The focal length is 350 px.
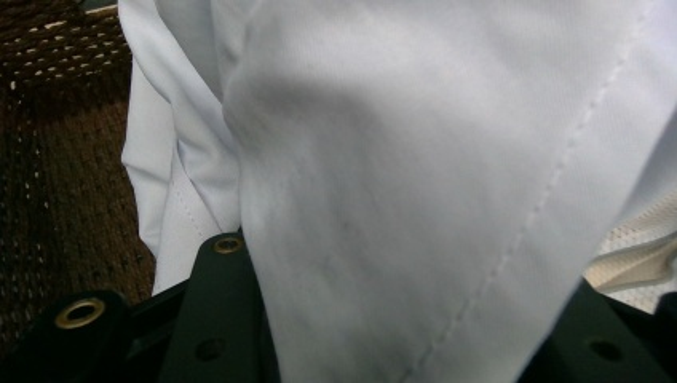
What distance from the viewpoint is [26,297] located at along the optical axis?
231 mm

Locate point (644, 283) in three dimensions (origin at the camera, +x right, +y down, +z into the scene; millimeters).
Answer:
(282, 85, 318)

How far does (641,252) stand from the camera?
0.34 meters

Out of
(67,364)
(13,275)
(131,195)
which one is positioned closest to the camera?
(67,364)

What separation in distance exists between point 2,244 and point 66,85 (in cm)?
16.4

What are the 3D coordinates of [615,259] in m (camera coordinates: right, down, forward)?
(0.269, 0.066, 0.335)

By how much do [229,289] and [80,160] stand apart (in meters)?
0.32

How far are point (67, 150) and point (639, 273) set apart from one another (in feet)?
1.78

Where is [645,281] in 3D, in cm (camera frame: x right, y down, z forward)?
(28.5, 8.3, 31.9)

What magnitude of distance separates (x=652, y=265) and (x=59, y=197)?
1.797 ft

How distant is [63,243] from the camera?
0.29 meters

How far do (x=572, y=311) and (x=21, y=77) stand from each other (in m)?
0.41

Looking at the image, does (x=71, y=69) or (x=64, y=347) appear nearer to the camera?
(x=64, y=347)

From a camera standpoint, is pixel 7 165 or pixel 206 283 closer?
pixel 206 283

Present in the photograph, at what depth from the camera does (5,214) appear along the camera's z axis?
0.24 m

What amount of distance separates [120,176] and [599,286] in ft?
1.48

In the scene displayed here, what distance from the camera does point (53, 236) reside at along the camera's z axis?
28.3 cm

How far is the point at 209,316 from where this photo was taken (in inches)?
2.42

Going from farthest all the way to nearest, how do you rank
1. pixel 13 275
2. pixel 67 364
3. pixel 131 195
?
pixel 131 195 > pixel 13 275 > pixel 67 364

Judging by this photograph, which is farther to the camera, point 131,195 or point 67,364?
point 131,195

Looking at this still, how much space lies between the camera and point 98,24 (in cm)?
28.8

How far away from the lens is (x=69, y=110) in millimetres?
315

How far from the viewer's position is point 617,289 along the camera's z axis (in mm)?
318
